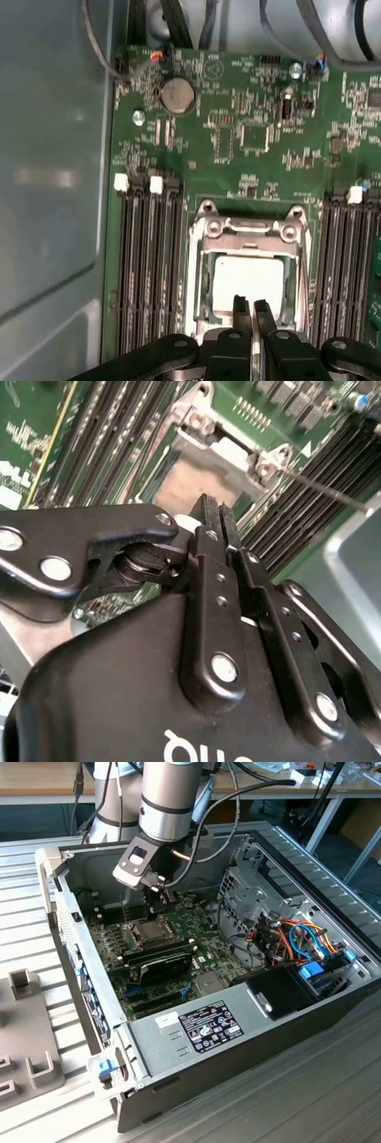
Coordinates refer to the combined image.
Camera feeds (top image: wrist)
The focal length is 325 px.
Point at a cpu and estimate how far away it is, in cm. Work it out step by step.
Position in the image: (248, 279)
Edges: (213, 286), (283, 287)
Span in the image = √((283 − 213)² + (287 − 286)²) = 70 px
Physical span ≈ 4.4 cm
Depth = focal length × physical span / span in the image = 325 × 4.4 / 70 = 20.4 cm
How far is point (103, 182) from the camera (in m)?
0.200
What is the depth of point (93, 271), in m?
0.195
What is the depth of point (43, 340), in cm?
14.5
